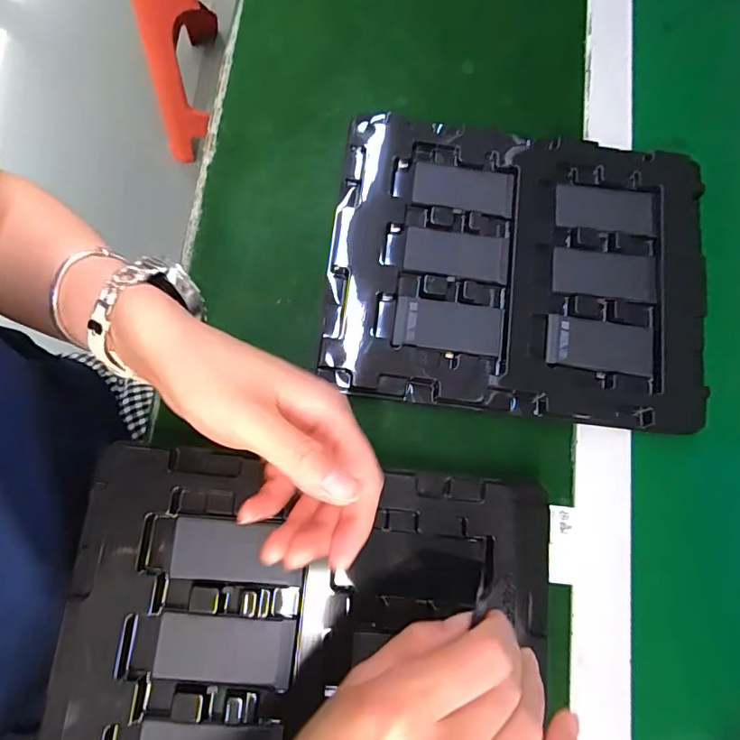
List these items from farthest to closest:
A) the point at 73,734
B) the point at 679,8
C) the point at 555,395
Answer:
the point at 679,8 > the point at 555,395 > the point at 73,734

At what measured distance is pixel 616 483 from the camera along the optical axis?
1.172 feet

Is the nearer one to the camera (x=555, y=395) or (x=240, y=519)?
(x=240, y=519)

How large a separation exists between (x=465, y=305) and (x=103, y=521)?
10.74 inches

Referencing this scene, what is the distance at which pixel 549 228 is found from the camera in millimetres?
385

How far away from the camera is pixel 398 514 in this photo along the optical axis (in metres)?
0.312

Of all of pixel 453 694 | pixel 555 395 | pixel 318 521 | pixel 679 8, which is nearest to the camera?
pixel 453 694

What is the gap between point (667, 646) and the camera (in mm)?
416

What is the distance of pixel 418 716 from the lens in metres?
0.185

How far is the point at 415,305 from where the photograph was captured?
36.6 cm

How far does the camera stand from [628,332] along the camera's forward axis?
1.215 feet

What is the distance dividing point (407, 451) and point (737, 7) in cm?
50.0

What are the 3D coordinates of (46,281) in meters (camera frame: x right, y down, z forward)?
(-0.202, -0.055, 0.316)

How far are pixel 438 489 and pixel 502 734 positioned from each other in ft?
0.453

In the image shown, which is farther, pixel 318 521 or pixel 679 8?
pixel 679 8

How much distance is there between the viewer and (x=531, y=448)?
36.2cm

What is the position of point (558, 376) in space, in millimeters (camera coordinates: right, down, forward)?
(133, 5, 358)

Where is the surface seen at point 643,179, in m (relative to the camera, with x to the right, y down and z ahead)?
(0.212, -0.148, 0.392)

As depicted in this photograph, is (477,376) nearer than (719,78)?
Yes

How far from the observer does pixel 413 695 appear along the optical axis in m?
0.188

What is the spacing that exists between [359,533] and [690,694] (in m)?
0.340

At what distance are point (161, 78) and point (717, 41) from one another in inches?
38.65

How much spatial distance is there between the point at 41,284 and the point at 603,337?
0.379 meters
